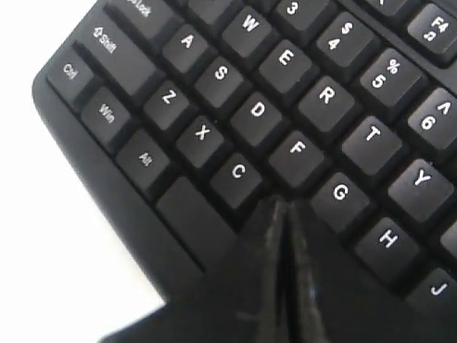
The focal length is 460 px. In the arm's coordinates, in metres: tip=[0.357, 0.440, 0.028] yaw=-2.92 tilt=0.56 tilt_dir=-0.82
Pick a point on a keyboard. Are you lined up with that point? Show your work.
Keyboard: pixel (262, 64)
Spot straight below the gripper: (304, 246)
Gap right in the image ~ -0.014 m
Gap up in the image ~ 0.059 m
Image right, in the arm's axes = (cos(yaw), sin(yaw)) = (cos(-2.92), sin(-2.92)) = (-0.976, -0.220)
Image up, in the arm's axes = (-sin(yaw), cos(yaw)) = (0.220, -0.976)
Move = gap right * image right + gap up * image up = -0.014 * (-0.976, -0.220) + 0.059 * (0.220, -0.976) = (0.027, -0.055) m
Goal = tip + move = (0.357, 0.440) + (0.027, -0.055) = (0.384, 0.385) m
Length of the move = sqrt(0.027**2 + (-0.055)**2) = 0.061 m
Lined up (within 0.02 m)? 0.061 >= 0.02, so no
